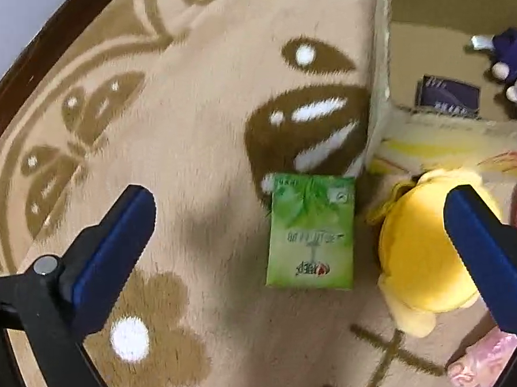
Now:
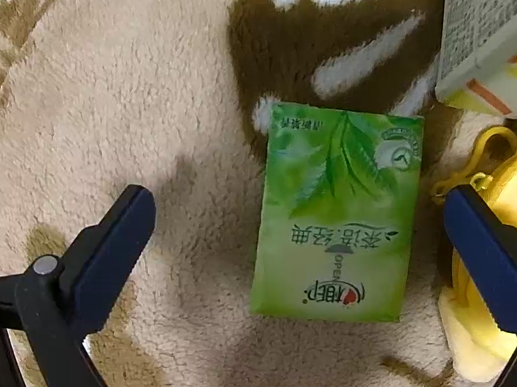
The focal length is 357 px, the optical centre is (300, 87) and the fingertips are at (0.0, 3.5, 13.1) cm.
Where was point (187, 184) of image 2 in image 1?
[223, 224]
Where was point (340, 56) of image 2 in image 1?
[309, 148]
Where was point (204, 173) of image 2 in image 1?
[234, 217]
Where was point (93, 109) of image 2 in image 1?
[156, 182]
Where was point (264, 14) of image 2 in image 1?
[265, 126]
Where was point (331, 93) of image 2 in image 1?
[305, 169]
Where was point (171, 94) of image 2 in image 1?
[210, 172]
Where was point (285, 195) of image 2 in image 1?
[283, 217]
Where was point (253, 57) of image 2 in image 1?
[260, 150]
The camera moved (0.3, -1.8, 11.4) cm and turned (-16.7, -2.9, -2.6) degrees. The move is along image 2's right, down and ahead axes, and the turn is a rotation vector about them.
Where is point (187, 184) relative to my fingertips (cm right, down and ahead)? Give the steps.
Same point in image 1: (223, 224)
Lens distortion: too large to triangulate
Depth by eye ≈ 14.0 cm
Right of the camera ≈ -4.7 cm
Down from the camera ≈ 4.0 cm
Offset = (right, down, depth) - fingertips = (-4.7, 4.0, 14.0) - (0.0, 3.5, 13.1) = (-4.7, 0.5, 0.9) cm
Between the fingers? maybe
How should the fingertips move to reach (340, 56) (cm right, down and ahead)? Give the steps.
Same point in image 1: (309, 148)
Lens distortion: small
Without the rotation = (309, 148) rotated by (16.7, 2.9, 2.6) degrees = (327, 44)
Shift in x = 327 - 340 = -13 px
Pixels from centre = 327 - 300 = 27 px
Depth = (focal length · move right - pixels from centre · move ahead) / shift = (357 · 0.3 - 27 · 11.4) / (-13) = (107.1 - 307.8) / (-13) = -200.7 / (-13) = 15.4 cm
Right of the camera = (x - centre x) · depth / focal length = (340 - 300) · 15.4 / 357 = 1.7 cm
Down from the camera = (y - centre y) · depth / focal length = (56 - 87) · 15.4 / 357 = -1.3 cm
Offset = (right, down, depth) - fingertips = (1.7, -1.3, 15.4) - (0.0, 3.5, 13.1) = (1.7, -4.8, 2.3) cm
Between the fingers? no
